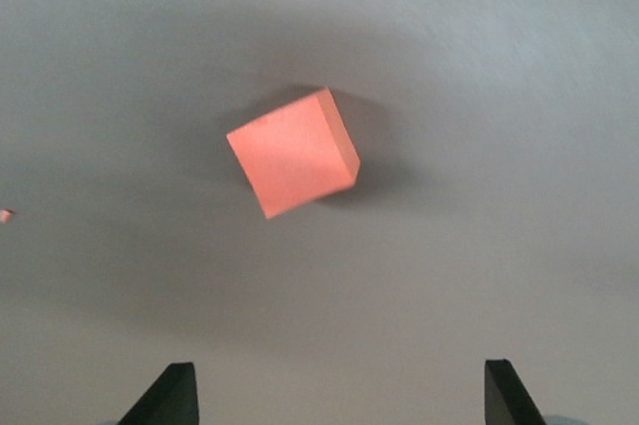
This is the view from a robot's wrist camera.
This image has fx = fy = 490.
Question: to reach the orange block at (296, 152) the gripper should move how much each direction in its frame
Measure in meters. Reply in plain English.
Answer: Should be 0.036 metres to the left, 0.067 metres up and 0.150 metres forward.

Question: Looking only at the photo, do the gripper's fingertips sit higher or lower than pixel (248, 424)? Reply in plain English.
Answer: The gripper's fingertips are higher in the photo.

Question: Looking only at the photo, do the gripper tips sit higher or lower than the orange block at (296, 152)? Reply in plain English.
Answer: The gripper tips are lower in the photo.

